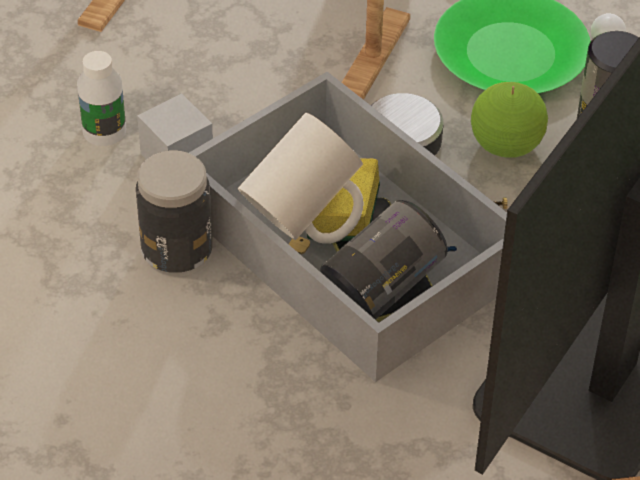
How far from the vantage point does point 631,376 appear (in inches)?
69.78

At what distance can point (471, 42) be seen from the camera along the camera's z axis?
2.099 metres

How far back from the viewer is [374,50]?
2.060m

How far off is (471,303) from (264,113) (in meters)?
0.300

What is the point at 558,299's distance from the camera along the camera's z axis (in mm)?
1505

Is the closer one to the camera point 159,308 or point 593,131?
point 593,131

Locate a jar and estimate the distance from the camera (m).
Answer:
(174, 211), 1.796 m

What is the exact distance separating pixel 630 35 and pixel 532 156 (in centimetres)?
16.6

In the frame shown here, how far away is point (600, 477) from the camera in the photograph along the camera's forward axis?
1696 millimetres

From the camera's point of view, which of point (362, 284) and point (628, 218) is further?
point (362, 284)

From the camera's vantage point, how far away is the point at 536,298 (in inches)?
56.65

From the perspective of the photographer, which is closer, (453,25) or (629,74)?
(629,74)

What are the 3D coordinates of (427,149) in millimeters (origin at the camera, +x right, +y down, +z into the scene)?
(114, -96, 1957)

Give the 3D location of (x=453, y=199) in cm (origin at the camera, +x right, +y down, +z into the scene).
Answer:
(13.6, -4.1, 187.4)

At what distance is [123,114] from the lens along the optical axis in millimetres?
1977

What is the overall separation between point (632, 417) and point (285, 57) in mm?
608

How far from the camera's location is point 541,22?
6.946ft

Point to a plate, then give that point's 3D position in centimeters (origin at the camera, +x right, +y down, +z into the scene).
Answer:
(512, 42), at (21.9, -22.5, 210.0)

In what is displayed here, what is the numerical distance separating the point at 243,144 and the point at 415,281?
9.94 inches
